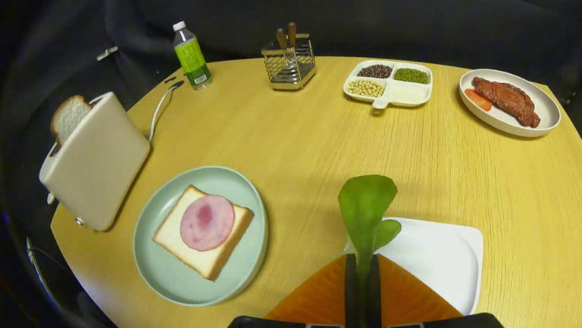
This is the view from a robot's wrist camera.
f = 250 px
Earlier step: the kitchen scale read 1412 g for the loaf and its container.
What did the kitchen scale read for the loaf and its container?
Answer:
1412 g
How long would a straight line from the white tray at 442,256 to the table at 481,180 be? Give it in centimetres.
Answer:
about 13.8 cm
Which is closer to where the photo was taken from, the point at 301,101 or the point at 443,326?
Answer:
the point at 443,326
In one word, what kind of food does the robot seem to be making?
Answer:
Sandwich
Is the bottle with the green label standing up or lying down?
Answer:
Standing upright
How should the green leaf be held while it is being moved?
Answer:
Grip it lightly so it doesn't get crushed or torn.
Depth ordering question: the table at 481,180 in front of the white tray at 442,256 relative to the camera?
Answer:
no
